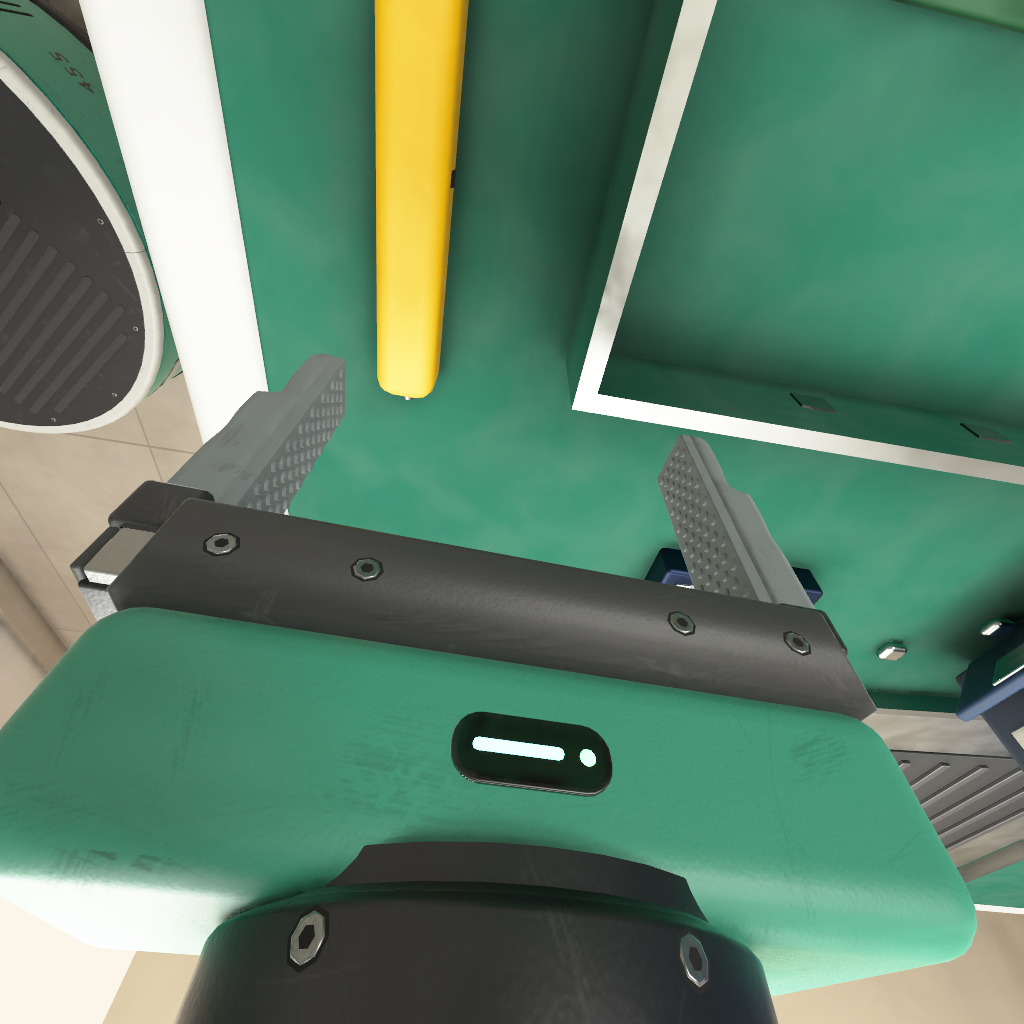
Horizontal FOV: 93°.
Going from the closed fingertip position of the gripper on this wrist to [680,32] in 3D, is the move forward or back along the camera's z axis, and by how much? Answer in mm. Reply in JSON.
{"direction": "back", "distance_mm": 41}

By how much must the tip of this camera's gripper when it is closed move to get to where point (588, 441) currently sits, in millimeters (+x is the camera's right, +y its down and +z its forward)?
(40, -7, 90)

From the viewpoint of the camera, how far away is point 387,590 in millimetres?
70

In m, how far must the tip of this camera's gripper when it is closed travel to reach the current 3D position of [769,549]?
0.086

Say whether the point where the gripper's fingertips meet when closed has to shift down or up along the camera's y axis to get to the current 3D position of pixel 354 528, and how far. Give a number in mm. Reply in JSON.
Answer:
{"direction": "down", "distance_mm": 33}

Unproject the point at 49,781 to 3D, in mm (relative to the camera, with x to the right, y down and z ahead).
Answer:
(-42, 25, 44)

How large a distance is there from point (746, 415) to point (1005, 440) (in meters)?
0.131

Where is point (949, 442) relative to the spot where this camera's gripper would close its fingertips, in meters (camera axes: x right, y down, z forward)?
(0.188, 0.000, 0.045)

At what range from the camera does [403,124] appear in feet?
0.504

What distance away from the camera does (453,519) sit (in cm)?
29.0

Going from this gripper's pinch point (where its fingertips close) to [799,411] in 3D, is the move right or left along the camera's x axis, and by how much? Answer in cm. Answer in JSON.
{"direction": "right", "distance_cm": 12.2}

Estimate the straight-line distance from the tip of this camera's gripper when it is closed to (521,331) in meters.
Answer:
0.075

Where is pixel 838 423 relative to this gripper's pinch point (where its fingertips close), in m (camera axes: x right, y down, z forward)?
(0.137, -0.007, 0.041)

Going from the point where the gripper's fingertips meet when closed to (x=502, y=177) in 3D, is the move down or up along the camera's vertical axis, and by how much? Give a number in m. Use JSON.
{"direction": "up", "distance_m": 0.095}

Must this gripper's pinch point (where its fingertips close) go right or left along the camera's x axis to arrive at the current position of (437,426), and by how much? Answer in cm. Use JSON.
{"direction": "left", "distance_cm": 3.9}

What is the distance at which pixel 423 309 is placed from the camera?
19.1cm

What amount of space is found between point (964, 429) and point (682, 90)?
202 mm

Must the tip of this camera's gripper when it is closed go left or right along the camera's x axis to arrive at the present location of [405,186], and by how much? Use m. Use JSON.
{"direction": "left", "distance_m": 0.037}

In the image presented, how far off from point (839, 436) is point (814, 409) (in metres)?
0.022

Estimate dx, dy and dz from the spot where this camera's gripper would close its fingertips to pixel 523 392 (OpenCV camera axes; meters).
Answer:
(0.005, -0.029, 0.073)
